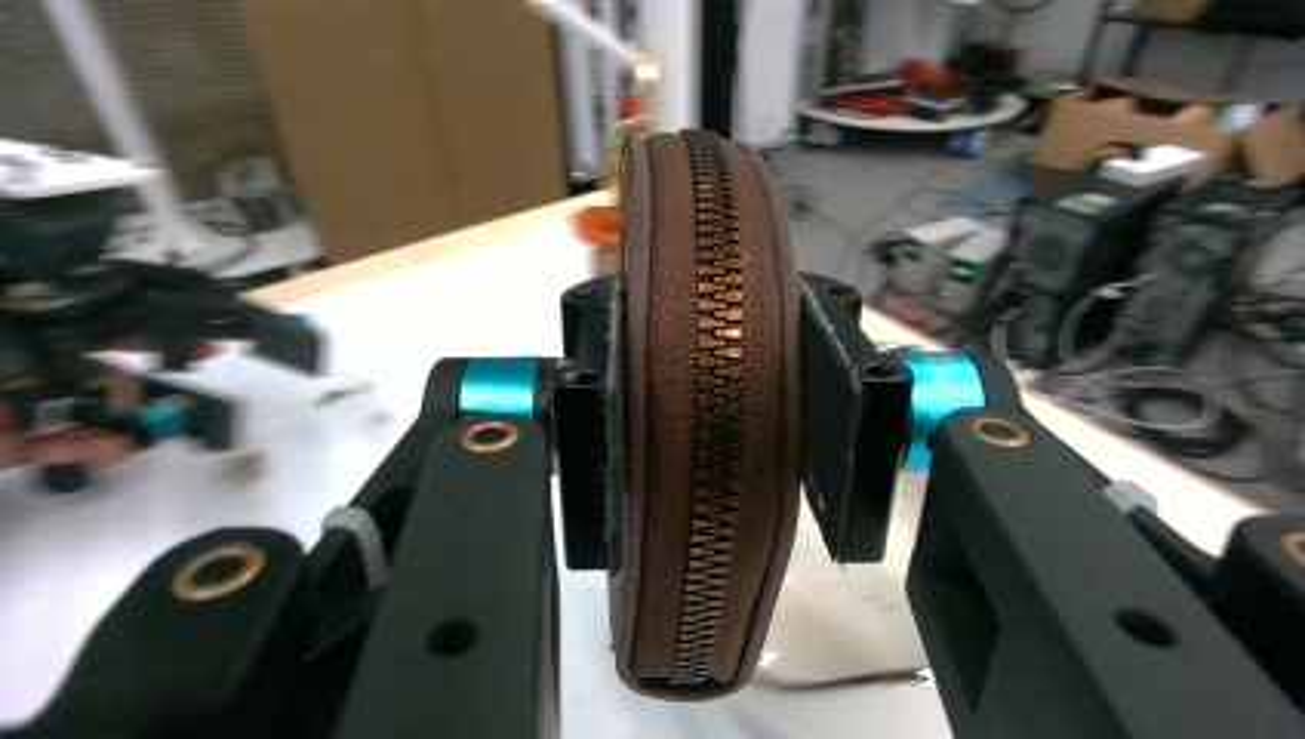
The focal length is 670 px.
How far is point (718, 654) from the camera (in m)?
0.111
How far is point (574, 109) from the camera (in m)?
2.109
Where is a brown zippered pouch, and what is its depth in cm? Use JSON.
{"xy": [709, 278], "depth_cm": 9.5}
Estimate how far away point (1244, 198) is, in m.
1.330
